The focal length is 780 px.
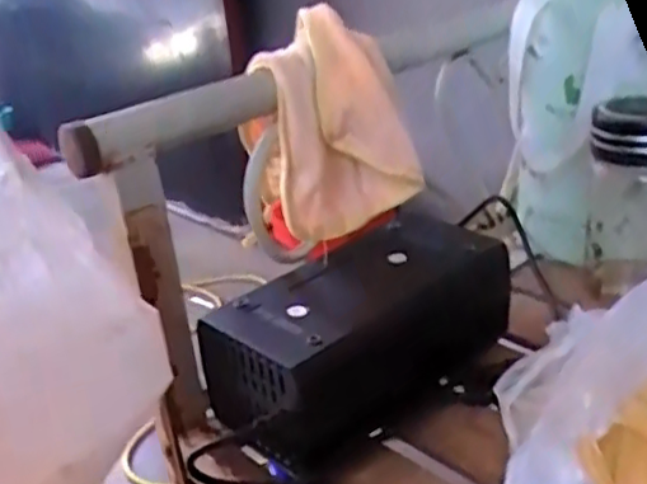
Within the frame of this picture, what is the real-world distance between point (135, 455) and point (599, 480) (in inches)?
32.40

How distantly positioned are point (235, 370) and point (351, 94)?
0.642 feet

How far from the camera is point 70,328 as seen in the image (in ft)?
1.165

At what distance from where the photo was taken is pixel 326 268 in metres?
0.556

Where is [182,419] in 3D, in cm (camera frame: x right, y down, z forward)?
(-10.2, 12.9, 56.5)

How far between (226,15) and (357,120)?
0.890m

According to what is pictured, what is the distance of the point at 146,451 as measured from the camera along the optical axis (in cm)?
110.4

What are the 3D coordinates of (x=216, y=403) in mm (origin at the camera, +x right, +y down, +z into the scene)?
(-74, 112, 538)

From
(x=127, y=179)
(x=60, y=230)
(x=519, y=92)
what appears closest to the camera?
(x=60, y=230)

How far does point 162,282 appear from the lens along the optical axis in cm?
49.5

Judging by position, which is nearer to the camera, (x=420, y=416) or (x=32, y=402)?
(x=32, y=402)

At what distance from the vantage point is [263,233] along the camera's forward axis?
0.578 metres

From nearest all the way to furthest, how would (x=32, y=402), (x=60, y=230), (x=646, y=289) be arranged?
1. (x=60, y=230)
2. (x=32, y=402)
3. (x=646, y=289)

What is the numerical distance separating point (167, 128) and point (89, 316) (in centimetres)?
14.5

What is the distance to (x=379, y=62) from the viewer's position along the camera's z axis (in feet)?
1.759

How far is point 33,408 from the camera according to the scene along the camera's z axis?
37.3 centimetres

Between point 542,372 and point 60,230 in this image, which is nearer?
point 60,230

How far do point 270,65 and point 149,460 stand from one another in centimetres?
76.9

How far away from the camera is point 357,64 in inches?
20.42

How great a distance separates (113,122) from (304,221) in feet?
0.495

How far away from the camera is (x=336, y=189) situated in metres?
0.550

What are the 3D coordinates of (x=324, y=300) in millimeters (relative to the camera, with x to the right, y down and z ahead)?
(1, 39, 516)

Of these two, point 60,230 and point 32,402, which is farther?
point 32,402
